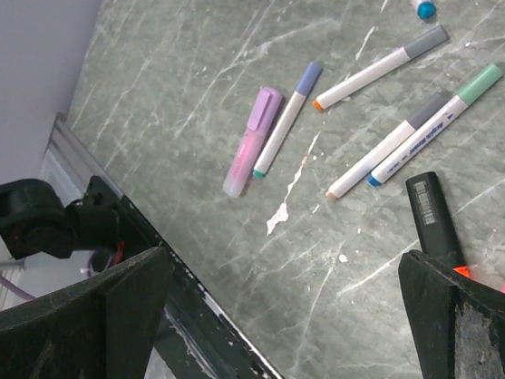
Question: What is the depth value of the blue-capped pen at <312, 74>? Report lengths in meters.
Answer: Roughly 0.364 meters.

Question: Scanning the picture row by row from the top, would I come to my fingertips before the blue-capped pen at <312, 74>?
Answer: No.

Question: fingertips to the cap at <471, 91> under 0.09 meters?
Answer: No.

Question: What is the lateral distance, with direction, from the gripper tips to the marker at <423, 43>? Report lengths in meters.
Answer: 0.101 meters right.

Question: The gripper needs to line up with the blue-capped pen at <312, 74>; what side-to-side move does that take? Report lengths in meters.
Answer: 0.017 meters right.

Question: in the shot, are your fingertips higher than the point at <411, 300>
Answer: Yes.

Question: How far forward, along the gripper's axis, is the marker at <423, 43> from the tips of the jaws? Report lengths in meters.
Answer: Roughly 0.210 meters.

